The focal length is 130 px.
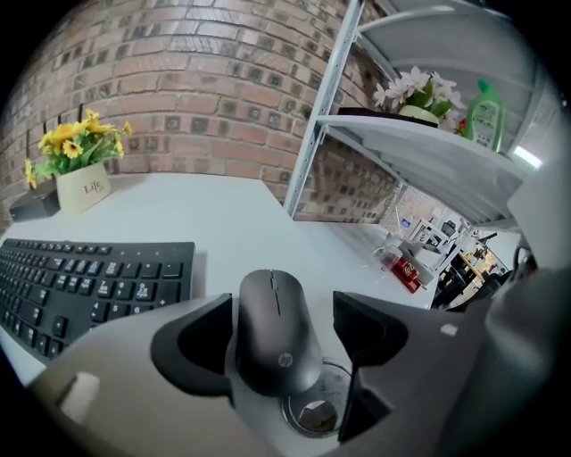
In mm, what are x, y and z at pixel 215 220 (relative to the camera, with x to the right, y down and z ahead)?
(-113, -11, 205)

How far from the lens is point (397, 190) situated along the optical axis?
0.87m

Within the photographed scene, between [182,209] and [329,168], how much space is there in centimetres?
55.3

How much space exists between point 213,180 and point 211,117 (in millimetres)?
188

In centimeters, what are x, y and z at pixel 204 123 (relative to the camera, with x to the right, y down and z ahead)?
(-22.8, -29.8, 29.3)

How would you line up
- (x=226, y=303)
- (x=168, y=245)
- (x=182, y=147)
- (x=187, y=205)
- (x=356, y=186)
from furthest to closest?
(x=356, y=186)
(x=182, y=147)
(x=187, y=205)
(x=168, y=245)
(x=226, y=303)

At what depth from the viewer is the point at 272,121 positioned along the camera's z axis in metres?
0.36

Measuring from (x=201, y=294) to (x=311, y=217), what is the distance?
0.62 m

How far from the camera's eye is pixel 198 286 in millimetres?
111

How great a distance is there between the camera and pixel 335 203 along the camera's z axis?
0.68 meters

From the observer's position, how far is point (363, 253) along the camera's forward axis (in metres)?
0.54

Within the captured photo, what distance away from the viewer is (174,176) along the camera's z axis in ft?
1.02

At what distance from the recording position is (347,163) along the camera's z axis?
55.8 cm

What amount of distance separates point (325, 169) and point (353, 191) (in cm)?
26.0

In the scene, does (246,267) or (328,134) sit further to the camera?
(328,134)

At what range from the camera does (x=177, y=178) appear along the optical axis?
30.9 centimetres

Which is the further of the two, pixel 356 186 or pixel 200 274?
pixel 356 186

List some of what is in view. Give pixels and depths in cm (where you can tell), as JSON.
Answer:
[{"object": "matte black wireless mouse", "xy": [273, 312], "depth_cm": 7.1}, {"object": "black full-size keyboard", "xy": [90, 277]}, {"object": "white tabletop", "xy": [233, 214], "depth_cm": 23.4}]
